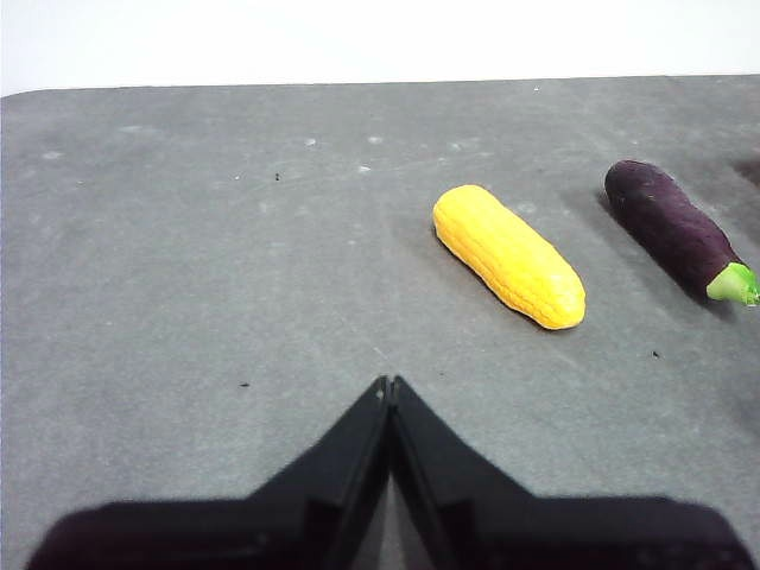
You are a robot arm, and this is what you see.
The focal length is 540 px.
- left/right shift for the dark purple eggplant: right 7.2 in
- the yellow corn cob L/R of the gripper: right
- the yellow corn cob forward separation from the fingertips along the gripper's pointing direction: 7.3 in
